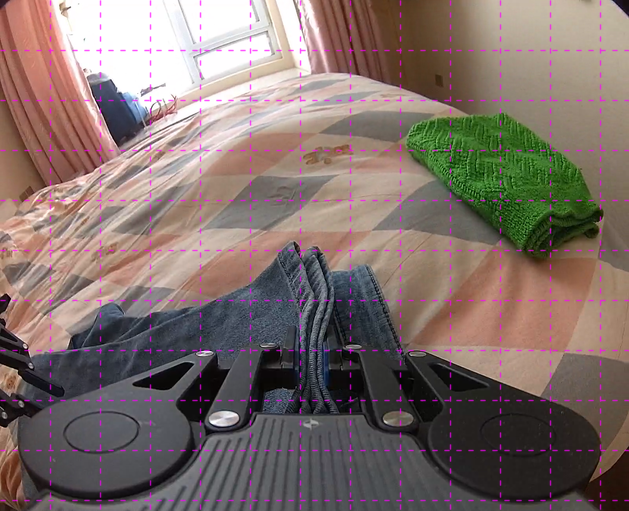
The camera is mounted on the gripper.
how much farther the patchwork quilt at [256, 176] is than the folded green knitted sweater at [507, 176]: 8 inches
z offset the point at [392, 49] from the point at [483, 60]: 16 inches
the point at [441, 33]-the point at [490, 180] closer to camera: The point at [490, 180]
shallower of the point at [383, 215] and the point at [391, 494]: The point at [391, 494]
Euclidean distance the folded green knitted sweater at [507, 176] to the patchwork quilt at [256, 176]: 15 inches
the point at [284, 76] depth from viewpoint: 75 inches
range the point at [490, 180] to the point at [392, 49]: 73 inches
